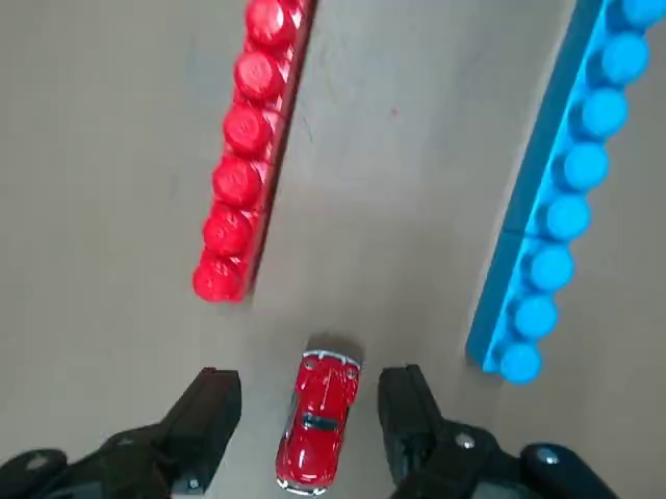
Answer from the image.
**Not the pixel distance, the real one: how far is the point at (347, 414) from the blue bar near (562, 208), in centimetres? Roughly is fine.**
20cm

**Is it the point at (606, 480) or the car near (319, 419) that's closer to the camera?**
the car near (319, 419)

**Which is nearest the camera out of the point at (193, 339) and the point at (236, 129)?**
the point at (236, 129)

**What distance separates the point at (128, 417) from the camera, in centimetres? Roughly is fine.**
32cm

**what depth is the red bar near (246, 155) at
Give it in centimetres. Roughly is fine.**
24cm

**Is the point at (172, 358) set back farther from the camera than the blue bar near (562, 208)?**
yes

